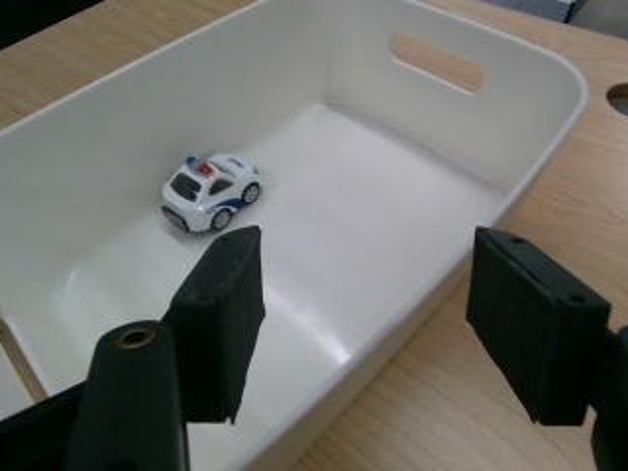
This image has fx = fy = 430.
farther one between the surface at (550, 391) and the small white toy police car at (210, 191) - The small white toy police car at (210, 191)
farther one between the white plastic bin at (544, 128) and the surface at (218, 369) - The white plastic bin at (544, 128)
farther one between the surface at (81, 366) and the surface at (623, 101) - The surface at (623, 101)
